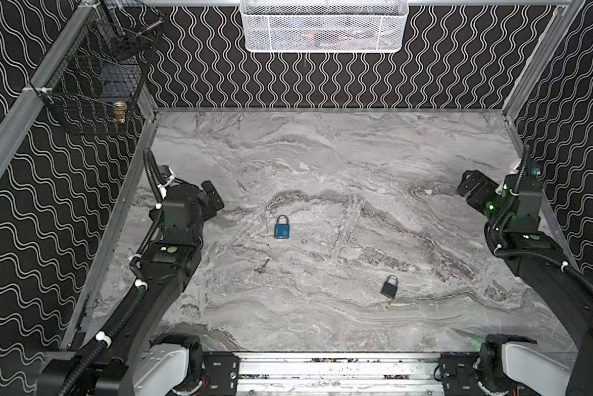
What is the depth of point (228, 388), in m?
0.741
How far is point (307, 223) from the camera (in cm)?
97.4
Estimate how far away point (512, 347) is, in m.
0.638
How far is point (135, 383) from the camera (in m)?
0.515
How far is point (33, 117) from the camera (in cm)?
69.7
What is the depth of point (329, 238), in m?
0.945
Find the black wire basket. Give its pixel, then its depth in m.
(106, 54), 1.012 m
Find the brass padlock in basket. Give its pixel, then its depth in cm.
(119, 106), 82.5 cm
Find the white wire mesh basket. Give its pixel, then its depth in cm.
(371, 24), 95.9 cm
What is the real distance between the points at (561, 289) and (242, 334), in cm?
60.8
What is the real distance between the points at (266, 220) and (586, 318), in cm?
68.4
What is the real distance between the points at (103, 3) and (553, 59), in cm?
119.9
